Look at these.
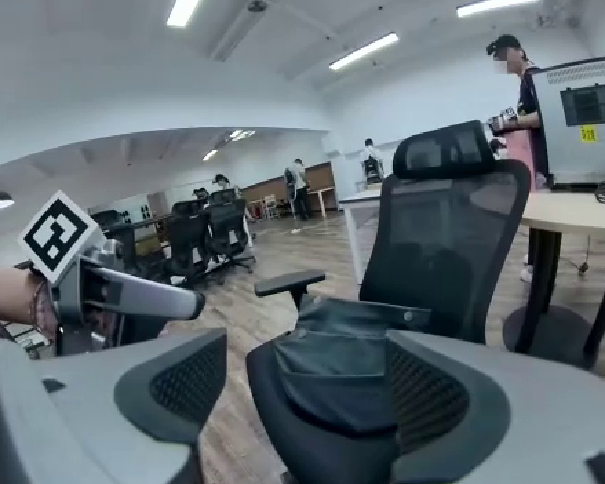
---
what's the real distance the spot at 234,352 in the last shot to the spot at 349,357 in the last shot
1.15 meters.
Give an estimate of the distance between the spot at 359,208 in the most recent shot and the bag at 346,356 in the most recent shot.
1.37 meters.
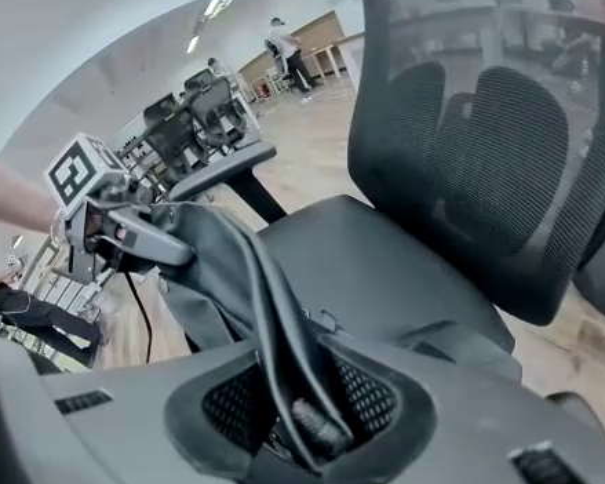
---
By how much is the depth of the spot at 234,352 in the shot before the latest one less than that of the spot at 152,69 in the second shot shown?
2.25 meters.
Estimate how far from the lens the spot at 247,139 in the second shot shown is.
2.60 meters.
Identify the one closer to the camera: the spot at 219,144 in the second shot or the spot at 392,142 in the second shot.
The spot at 392,142 in the second shot.
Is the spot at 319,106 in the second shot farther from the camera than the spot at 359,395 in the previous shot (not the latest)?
Yes.
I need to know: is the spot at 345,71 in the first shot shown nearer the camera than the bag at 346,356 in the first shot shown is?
No.
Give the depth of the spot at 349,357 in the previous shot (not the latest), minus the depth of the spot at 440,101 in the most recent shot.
0.17 meters.
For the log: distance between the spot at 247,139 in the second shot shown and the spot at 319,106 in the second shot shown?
1.16 meters.
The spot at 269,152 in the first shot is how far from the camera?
5.34 meters.
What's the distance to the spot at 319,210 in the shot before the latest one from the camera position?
5.66 meters.
